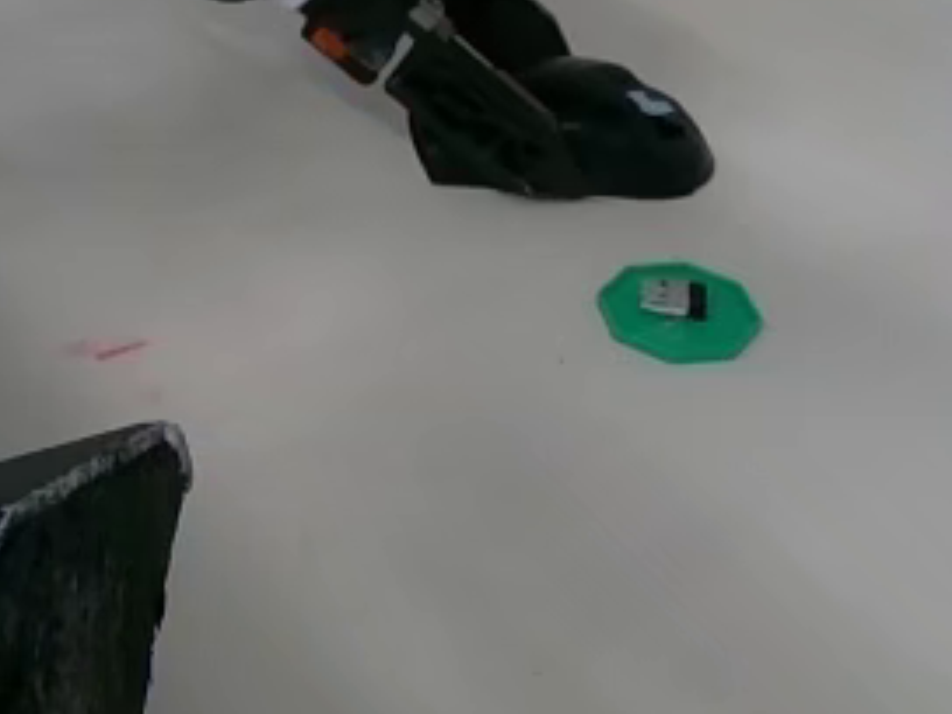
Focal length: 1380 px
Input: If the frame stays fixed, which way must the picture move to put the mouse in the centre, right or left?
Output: left
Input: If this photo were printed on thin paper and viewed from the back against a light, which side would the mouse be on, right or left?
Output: left
